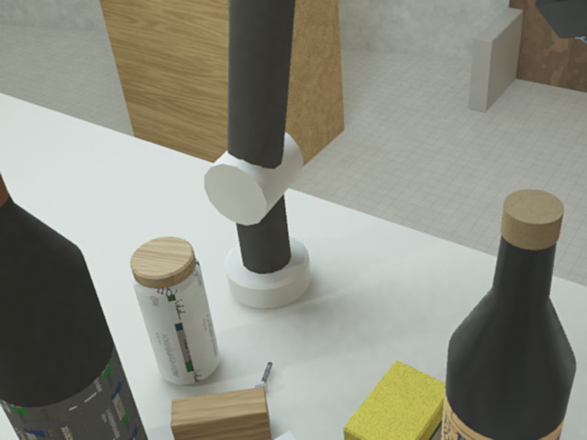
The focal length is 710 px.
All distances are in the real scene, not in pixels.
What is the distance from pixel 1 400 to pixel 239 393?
20.0 centimetres

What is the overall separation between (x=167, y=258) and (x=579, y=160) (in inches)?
77.76

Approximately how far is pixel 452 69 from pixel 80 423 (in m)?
2.601

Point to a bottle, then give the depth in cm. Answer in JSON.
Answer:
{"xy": [514, 337], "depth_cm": 39.8}

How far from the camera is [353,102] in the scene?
8.899ft

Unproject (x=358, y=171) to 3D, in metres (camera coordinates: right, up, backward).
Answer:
(0.213, 0.159, -2.339)

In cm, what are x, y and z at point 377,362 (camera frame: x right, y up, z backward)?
(8.0, -13.7, -68.0)

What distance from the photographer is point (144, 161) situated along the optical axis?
3.290 feet

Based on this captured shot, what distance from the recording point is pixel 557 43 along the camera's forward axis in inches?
101.43

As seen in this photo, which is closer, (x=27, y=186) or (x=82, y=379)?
(x=82, y=379)

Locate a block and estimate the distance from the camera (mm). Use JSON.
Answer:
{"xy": [222, 416], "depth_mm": 592}

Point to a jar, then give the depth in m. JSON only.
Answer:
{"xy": [175, 309], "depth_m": 0.612}

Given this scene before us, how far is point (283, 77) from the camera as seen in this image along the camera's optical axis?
0.605m

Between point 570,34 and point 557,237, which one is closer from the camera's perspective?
point 557,237

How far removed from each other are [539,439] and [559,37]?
0.877ft

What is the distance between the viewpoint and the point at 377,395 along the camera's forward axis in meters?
0.612

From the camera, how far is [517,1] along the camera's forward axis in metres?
2.574

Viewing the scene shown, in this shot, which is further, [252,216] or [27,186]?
[27,186]

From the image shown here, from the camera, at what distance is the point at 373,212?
2.160 m

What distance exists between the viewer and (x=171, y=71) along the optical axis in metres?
2.094
